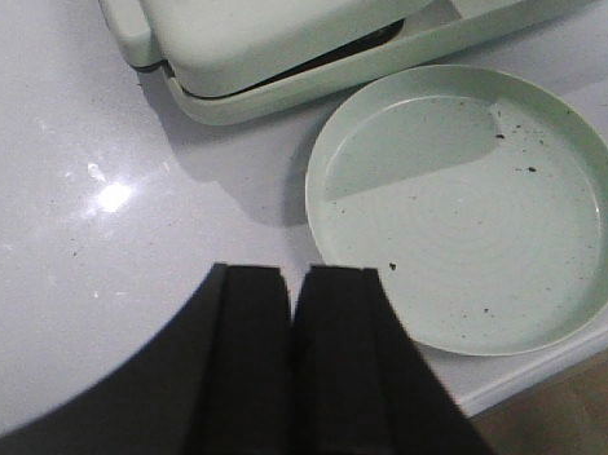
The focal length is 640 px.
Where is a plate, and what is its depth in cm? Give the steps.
Pixel: (457, 180)
Endpoints: (349, 99), (596, 313)
Size in pixels = sqrt((596 - 349)**2 + (313 - 99)**2) = 327 px
Actual size ~ 18.6 cm
Depth = focal length * actual size / size in pixels = 640 * 18.6 / 327 = 36.4 cm
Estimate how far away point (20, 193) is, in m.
0.398
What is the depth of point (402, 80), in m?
0.414
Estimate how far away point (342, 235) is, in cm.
37.9
